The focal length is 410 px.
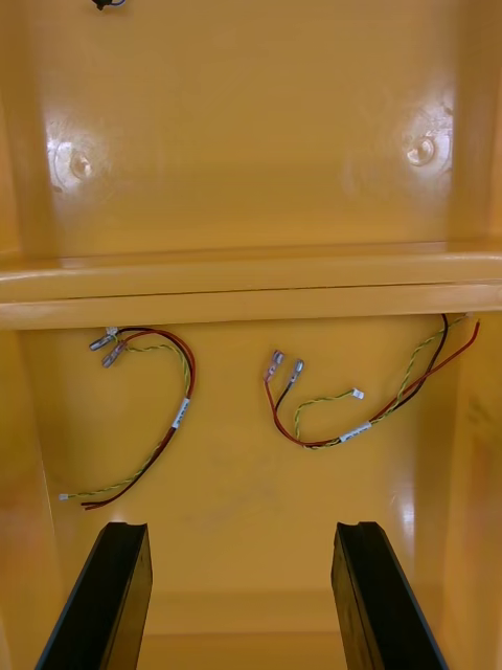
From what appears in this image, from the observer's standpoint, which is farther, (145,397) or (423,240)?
(145,397)

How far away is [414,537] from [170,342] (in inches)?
9.36

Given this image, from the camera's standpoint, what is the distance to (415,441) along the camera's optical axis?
0.973 feet

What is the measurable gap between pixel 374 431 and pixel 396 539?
9.4 cm

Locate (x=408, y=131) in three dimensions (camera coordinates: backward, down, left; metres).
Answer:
(-0.251, -0.125, -0.102)

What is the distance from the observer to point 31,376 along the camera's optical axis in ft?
0.94

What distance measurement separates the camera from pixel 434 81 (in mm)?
245

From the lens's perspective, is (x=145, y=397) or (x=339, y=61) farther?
(x=145, y=397)

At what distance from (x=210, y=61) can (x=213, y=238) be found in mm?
103

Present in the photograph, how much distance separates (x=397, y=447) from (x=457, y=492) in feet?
0.18

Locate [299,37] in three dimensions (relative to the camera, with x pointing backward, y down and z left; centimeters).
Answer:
(-23.9, -17.4, -3.4)

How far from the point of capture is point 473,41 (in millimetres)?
240

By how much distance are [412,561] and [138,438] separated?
23.3 centimetres

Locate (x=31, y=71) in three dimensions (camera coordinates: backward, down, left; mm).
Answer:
(-244, -157, 126)

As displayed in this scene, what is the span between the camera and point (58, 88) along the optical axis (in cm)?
24.6

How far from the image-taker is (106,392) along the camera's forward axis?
0.946 ft

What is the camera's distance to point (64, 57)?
242 millimetres

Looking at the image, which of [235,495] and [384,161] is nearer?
[384,161]

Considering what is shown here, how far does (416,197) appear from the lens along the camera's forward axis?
0.853 feet

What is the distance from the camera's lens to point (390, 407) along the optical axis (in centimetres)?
28.8
